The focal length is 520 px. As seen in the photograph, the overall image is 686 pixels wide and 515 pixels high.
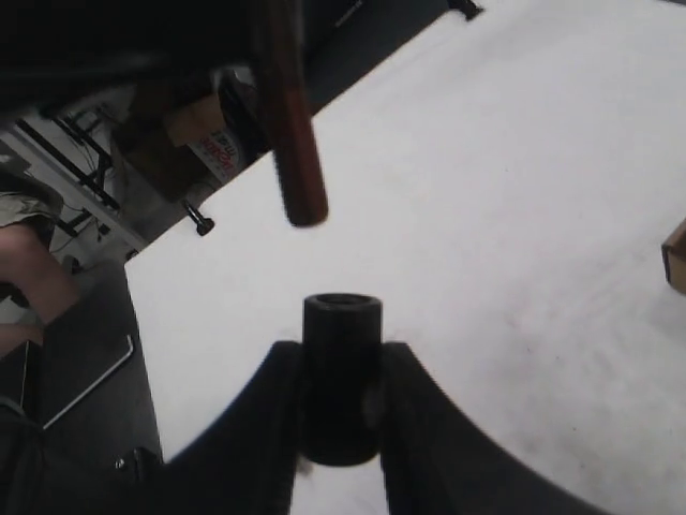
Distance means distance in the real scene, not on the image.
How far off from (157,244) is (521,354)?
1.531 ft

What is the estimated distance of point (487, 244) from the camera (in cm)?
41.1

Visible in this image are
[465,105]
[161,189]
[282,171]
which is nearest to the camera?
[282,171]

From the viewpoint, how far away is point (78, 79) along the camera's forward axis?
9.4 centimetres

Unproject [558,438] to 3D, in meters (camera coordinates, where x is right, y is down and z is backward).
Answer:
(0.124, 0.117, -0.304)

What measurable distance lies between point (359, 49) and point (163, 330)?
104.5 centimetres

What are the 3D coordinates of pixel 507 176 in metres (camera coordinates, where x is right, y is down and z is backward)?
(0.138, -0.049, -0.445)

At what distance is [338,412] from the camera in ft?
0.352

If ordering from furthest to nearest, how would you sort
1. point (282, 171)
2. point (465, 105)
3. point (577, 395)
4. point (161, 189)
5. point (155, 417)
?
point (161, 189) > point (465, 105) > point (155, 417) > point (577, 395) > point (282, 171)

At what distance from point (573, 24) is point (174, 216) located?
76.69 inches

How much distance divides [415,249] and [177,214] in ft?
6.344

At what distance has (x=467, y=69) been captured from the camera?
56.0 cm

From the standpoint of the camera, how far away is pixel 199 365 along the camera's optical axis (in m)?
0.481

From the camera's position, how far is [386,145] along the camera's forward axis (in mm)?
552

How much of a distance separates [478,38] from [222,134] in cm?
153.8

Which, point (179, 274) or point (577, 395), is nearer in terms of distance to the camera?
point (577, 395)

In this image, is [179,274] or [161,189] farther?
[161,189]

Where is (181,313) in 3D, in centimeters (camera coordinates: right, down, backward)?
(-16.6, 8.1, -54.1)

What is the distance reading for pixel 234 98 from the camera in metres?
1.938

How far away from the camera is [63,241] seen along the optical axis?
2581mm

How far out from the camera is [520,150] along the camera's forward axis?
0.455 meters

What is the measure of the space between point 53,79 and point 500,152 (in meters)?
0.419

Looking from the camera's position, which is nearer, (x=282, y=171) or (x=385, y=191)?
(x=282, y=171)
